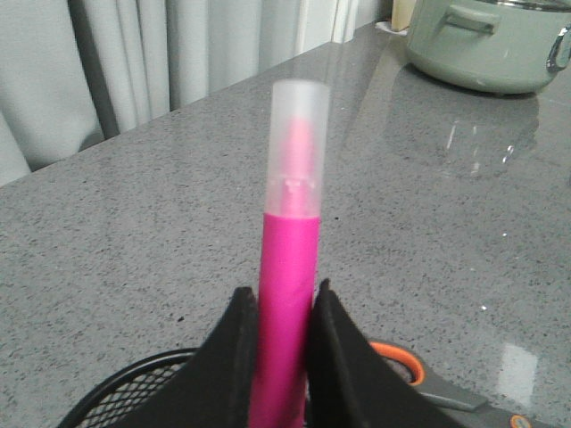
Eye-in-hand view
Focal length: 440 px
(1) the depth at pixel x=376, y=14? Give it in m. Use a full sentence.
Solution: From the viewpoint of this photo, pixel x=376, y=14 is 0.976 m away.
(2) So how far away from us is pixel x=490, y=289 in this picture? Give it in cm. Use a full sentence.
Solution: The range from the camera to pixel x=490, y=289 is 34.4 cm.
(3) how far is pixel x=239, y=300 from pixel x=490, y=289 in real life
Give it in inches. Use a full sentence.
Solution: The straight-line distance between pixel x=490, y=289 and pixel x=239, y=300 is 11.7 in.
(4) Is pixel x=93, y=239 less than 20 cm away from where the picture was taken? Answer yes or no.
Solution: No.
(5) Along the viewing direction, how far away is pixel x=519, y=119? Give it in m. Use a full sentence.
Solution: The z-distance from the camera to pixel x=519, y=119 is 0.626 m.
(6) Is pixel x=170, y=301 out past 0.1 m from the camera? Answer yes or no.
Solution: Yes.
